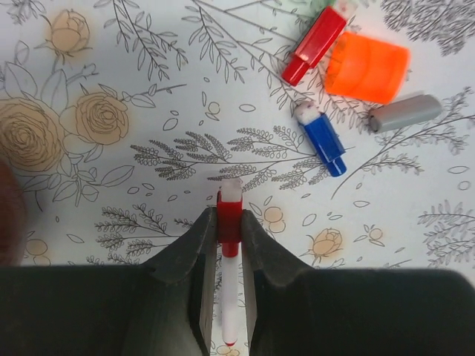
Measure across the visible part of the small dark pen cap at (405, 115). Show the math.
True span ≈ 1.2 cm
Endpoints: (401, 101), (408, 124)
Span in pixels = sqrt((408 - 401)^2 + (124 - 101)^2) = 24 px
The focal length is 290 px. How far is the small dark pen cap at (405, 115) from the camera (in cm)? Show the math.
Distance from the camera = focal length * true span / span in pixels = 290 * 1.2 / 24 = 14.5 cm
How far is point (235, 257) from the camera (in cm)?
15.9
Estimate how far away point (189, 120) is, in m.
0.15
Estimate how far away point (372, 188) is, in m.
0.16
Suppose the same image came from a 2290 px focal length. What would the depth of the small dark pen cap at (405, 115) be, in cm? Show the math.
Distance from the camera = focal length * true span / span in pixels = 2290 * 1.2 / 24 = 114.5 cm
